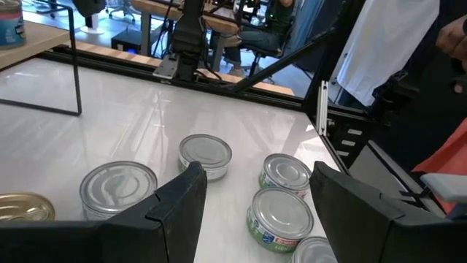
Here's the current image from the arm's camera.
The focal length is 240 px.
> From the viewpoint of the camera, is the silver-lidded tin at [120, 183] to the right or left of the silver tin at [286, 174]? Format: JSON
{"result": "left"}
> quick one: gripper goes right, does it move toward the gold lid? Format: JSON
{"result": false}
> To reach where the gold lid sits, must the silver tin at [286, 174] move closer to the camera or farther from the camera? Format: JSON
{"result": "closer"}
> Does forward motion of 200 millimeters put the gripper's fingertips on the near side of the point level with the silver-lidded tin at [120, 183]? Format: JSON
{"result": false}
